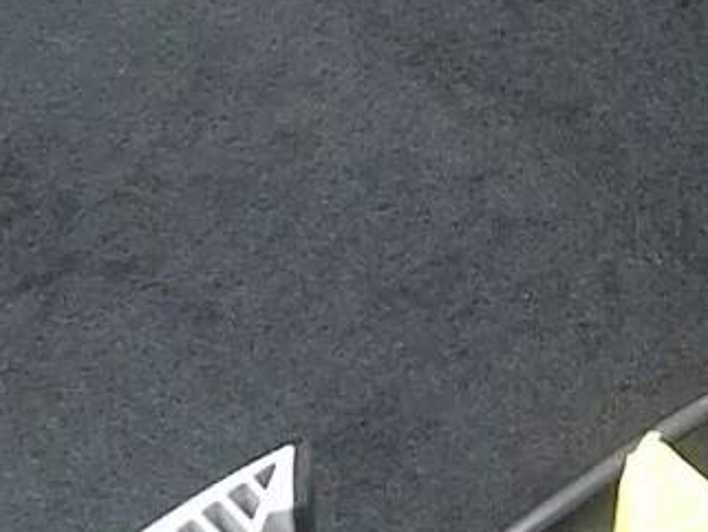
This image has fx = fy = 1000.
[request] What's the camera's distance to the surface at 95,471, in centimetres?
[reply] 19.6 cm.
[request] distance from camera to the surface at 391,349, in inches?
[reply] 8.4 in.
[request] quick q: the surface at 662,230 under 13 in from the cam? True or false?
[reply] True.
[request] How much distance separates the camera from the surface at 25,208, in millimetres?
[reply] 223 mm.
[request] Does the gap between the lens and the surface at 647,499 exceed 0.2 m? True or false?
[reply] False.
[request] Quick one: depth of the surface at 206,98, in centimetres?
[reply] 24.1 cm.
